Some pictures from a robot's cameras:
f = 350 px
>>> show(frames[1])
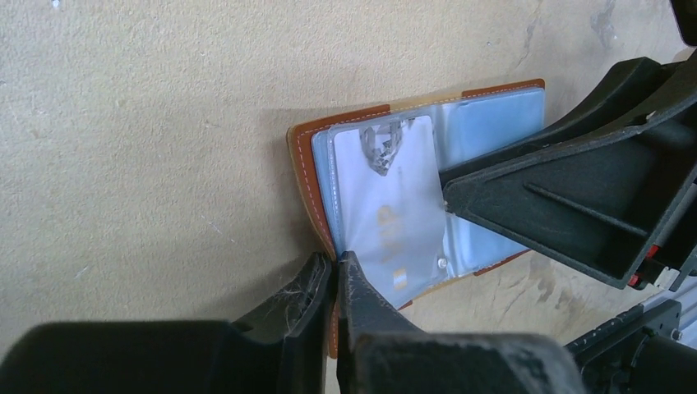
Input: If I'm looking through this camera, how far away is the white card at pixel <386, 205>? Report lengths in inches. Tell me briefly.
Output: Depth: 6.0 inches.
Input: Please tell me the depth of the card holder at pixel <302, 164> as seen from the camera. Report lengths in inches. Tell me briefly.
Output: I'd estimate 5.1 inches.
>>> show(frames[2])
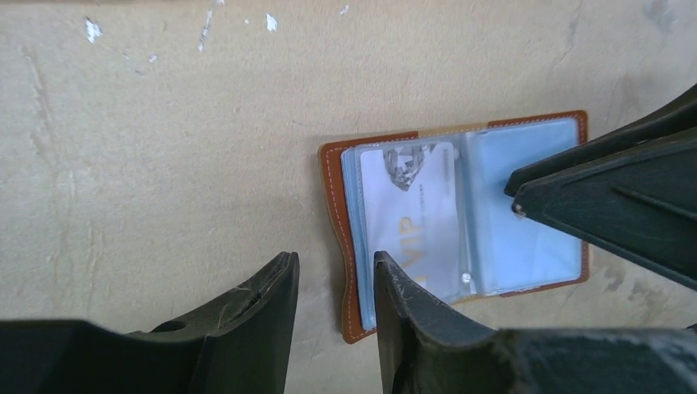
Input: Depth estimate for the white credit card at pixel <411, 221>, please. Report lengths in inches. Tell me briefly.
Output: I'd say 7.2 inches.
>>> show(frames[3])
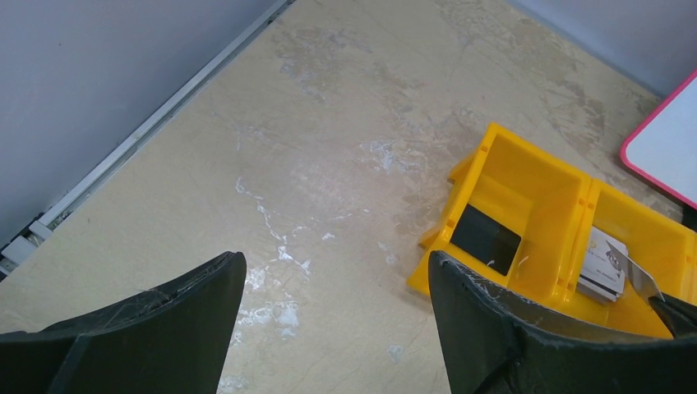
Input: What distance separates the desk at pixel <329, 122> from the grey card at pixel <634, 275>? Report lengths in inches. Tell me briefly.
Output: Roughly 14.6 inches in a straight line.
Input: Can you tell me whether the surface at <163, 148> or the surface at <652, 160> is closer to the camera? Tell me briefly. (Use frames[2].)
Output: The nearer one is the surface at <652, 160>.
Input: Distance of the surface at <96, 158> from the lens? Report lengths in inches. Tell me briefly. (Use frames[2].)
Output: 5.7 inches or so.
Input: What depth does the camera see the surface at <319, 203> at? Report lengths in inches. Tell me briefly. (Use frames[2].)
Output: About 7.0 inches.
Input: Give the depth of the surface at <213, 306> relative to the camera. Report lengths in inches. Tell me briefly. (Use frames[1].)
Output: 5.4 inches.
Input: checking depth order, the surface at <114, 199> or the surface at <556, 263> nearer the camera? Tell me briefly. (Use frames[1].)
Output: Should be the surface at <114, 199>.
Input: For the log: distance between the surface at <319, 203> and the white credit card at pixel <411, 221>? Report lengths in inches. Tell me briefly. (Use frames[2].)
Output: Estimated: 1.9 inches.
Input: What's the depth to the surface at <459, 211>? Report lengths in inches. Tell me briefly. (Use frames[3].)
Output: Somewhere near 12.6 inches.
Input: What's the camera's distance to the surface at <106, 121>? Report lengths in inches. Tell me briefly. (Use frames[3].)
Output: It's roughly 14.6 inches from the lens.
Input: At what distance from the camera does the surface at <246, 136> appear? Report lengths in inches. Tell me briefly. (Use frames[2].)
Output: Its depth is about 6.4 inches.
